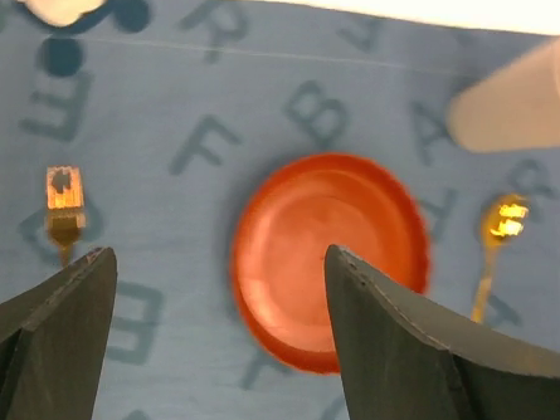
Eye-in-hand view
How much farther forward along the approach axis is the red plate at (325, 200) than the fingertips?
17.9 cm
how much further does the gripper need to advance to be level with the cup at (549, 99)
19.9 cm
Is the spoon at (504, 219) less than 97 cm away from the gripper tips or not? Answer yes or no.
yes
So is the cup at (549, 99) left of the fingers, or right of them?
right
